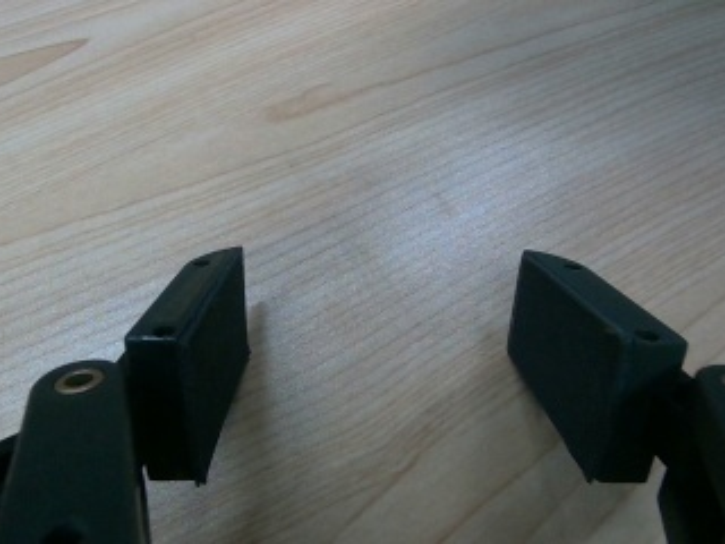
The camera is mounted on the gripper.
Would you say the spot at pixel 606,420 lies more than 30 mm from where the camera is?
yes
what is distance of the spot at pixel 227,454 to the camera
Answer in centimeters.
roughly 9.9 cm
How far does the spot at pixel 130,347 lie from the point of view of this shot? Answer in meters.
roughly 0.065 m
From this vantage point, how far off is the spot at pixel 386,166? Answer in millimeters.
roughly 130 mm
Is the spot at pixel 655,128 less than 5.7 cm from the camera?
no
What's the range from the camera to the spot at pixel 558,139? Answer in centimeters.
roughly 13.7 cm
